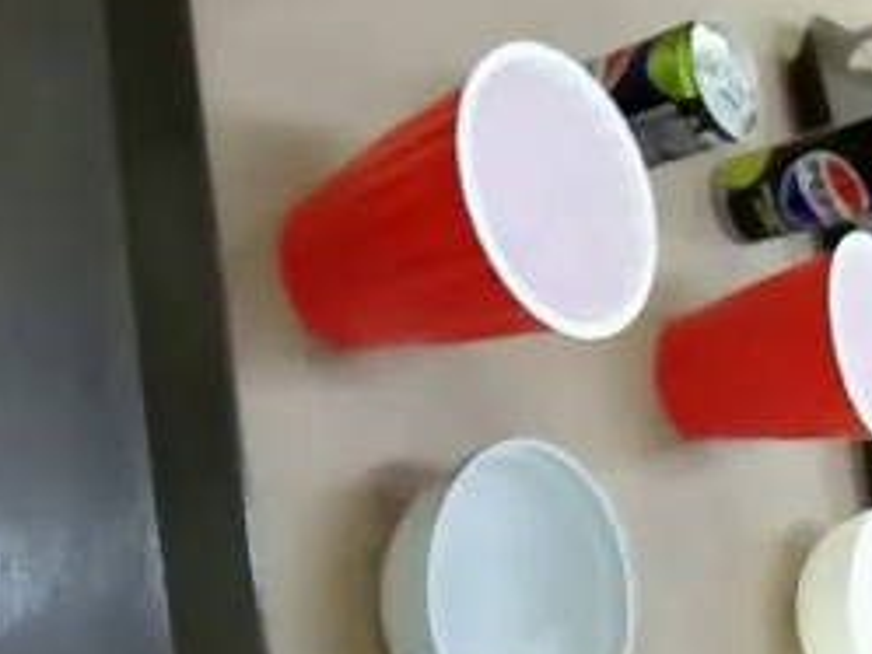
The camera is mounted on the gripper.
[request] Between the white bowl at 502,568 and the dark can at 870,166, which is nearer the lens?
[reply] the white bowl
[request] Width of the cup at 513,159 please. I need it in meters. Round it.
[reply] 0.08 m
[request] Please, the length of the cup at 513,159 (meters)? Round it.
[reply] 0.12 m
